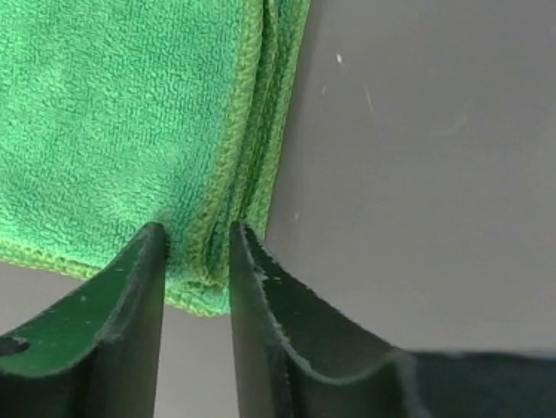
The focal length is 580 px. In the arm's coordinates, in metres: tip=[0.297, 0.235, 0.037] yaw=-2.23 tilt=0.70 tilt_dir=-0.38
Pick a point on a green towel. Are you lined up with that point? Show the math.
Green towel: pixel (21, 8)
Spot straight below the gripper: (203, 225)
Offset right in the picture ≈ -0.052 m
Offset up in the picture ≈ 0.056 m
Picture right, in the arm's axes = (cos(yaw), sin(yaw)) = (cos(-2.23), sin(-2.23)) = (-0.612, -0.790)
Picture up, in the arm's axes = (-sin(yaw), cos(yaw)) = (0.790, -0.612)
Move = offset right · picture right + offset up · picture up = -0.052 · (-0.612, -0.790) + 0.056 · (0.790, -0.612) = (0.076, 0.007) m
Target = tip + move = (0.297, 0.235) + (0.076, 0.007) = (0.373, 0.242) m
Length of the move = √(0.076² + 0.007²) = 0.076 m
Lined up (within 0.02 m)? 0.076 ≥ 0.02, so no
